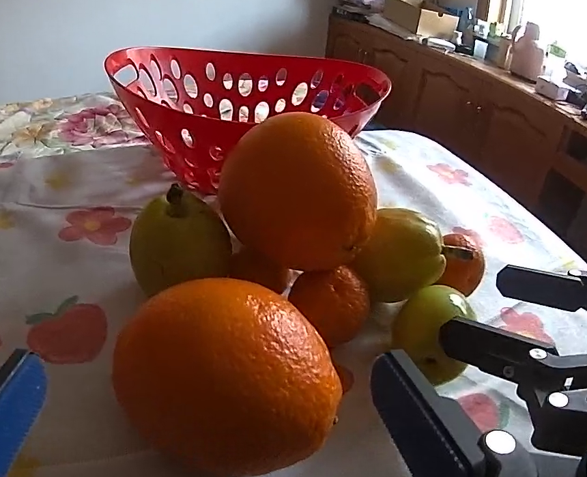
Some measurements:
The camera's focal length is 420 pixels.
The red basket near (250, 106) or the pear near (178, 239): which one is farther away from the camera? The red basket.
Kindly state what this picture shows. The picture shows a group of orange and green fruits on a patterned white cloth, with a red perforated basket behind them and parts of a gripper in the foreground.
For this photo, is the point at (218, 414) or the point at (349, 226) closer to the camera? The point at (218, 414).
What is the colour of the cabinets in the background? The cabinets are brown.
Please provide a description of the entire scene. Several orange fruits and green, pear-like fruits are gathered on a white cloth with a floral and fruit pattern, in front of a red perforated basket. Parts of a dark gripper are visible at the lower edges of the view. In the background, brown cabinets support a countertop holding assorted items.
